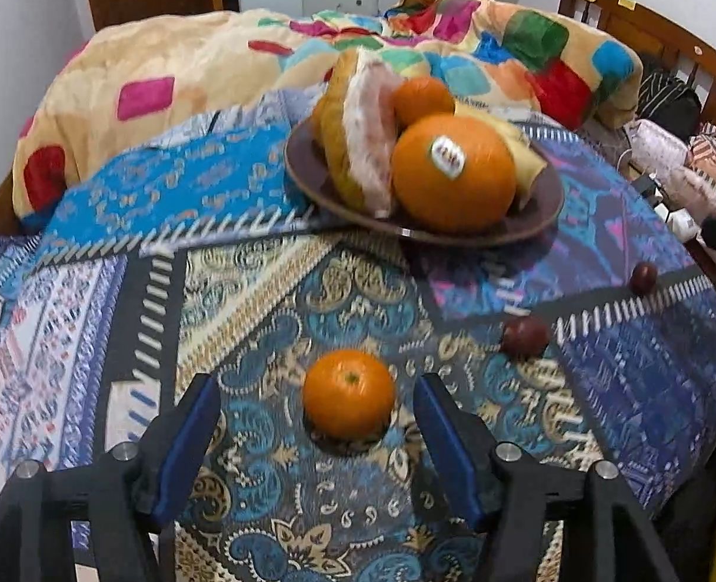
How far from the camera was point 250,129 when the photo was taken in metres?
0.27

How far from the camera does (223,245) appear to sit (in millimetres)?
193

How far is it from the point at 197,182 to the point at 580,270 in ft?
0.86

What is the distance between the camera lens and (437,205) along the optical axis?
0.16 meters

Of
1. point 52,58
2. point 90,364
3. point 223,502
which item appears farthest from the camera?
point 52,58

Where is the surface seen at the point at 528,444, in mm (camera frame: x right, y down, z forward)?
(72, 63, 128)

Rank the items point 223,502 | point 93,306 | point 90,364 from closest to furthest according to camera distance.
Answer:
1. point 223,502
2. point 90,364
3. point 93,306

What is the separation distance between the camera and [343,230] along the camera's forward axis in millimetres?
204

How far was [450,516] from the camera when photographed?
11.0 centimetres

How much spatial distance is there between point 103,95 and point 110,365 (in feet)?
1.72

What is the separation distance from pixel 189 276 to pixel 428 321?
125mm

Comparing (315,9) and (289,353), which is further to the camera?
(315,9)

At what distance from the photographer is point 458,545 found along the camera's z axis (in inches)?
3.98

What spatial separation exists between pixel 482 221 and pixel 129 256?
198 millimetres

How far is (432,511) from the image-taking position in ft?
0.37

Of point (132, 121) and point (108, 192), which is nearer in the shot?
point (108, 192)

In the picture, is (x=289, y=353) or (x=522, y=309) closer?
(x=289, y=353)

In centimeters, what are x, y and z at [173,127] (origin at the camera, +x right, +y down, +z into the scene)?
(-23.2, -21.2, 38.7)

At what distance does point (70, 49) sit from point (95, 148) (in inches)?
84.54

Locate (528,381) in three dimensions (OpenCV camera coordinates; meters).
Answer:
(0.079, 0.041, 0.149)

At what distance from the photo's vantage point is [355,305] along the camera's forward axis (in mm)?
171

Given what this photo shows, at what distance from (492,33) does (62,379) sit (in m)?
0.94

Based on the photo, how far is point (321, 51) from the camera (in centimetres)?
43.9
